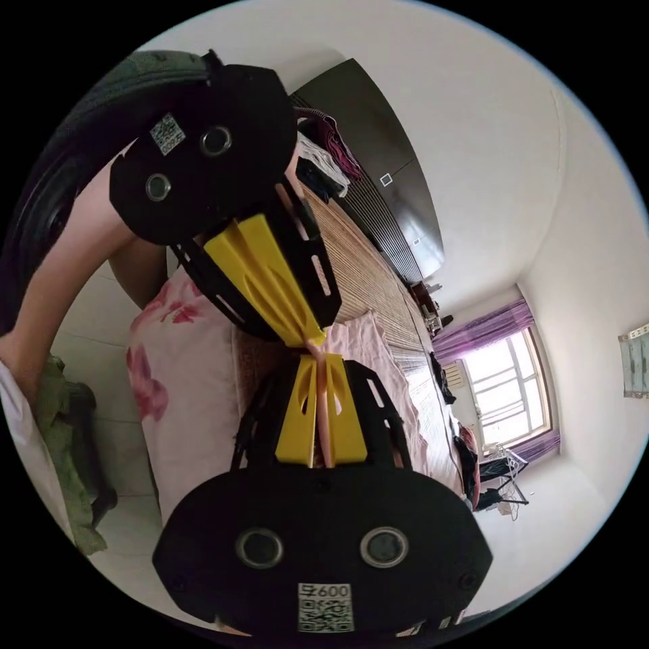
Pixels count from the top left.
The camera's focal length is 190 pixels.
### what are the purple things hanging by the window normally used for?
blocking light and giving privacy

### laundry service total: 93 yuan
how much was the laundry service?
the laundry service cost 93 yuan.

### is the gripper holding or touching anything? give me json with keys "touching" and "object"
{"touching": true, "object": "thin pinkish fabric or strip"}

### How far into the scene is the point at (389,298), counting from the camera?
Roughly 31.9 inches.

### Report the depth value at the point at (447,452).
It's roughly 31.3 inches from the lens.

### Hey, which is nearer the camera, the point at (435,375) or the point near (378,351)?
Looks like the point near (378,351).

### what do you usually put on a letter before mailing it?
a postage stamp

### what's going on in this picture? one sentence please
a fisheye view of a bedroom where two black grippers with yellow fingers meet over a bed, with a person's arm or leg on the left and a bright window on the right.

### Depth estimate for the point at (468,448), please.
The camera is 38.4 inches from the point at (468,448).

